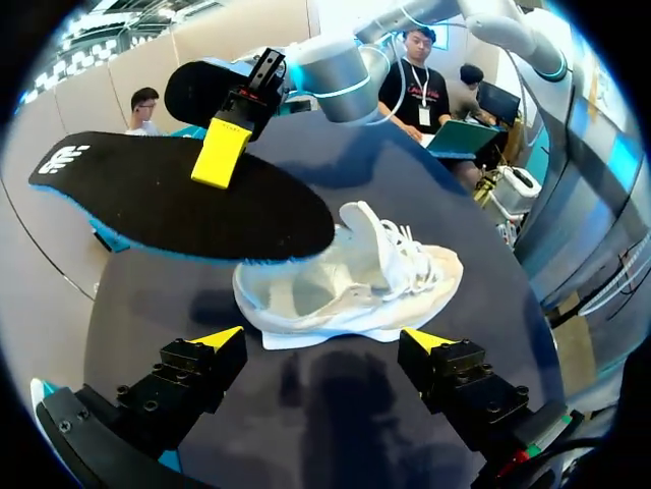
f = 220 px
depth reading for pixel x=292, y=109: 1.47 m.
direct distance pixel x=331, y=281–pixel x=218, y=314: 0.18 m.
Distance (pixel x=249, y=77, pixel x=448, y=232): 0.38 m.
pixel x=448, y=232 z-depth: 0.35 m.
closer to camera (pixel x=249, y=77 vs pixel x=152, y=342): Pixel x=249, y=77.
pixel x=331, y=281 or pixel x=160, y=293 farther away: Pixel x=160, y=293.
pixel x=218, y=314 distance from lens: 0.29 m.
